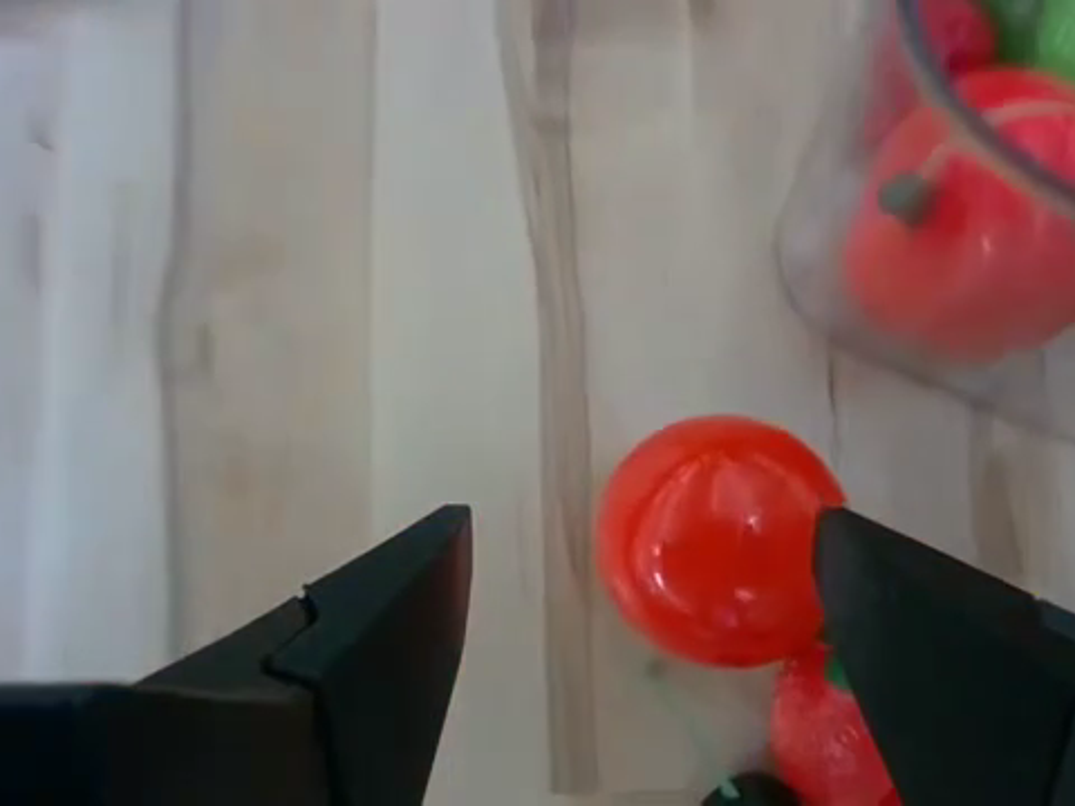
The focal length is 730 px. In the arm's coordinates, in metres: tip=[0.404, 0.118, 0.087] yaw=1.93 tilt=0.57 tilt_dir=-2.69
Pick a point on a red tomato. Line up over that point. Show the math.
Red tomato: pixel (720, 540)
Where the gripper would land: (642, 546)
Offset right in the picture ≈ 0.016 m
Offset up in the picture ≈ 0.002 m
Picture right, in the arm's axes = (cos(yaw), sin(yaw)) = (cos(1.93), sin(1.93)) = (-0.352, 0.936)
Picture up, in the arm's axes = (-sin(yaw), cos(yaw)) = (-0.936, -0.352)
Move = offset right × picture right + offset up × picture up = 0.016 × (-0.352, 0.936) + 0.002 × (-0.936, -0.352) = (-0.008, 0.014) m
Target = tip + move = (0.404, 0.118) + (-0.008, 0.014) = (0.396, 0.132) m
Length of the move = √((-0.008)² + 0.014²) = 0.016 m
Lined up already (within 0.02 m)? 0.016 < 0.02, so yes
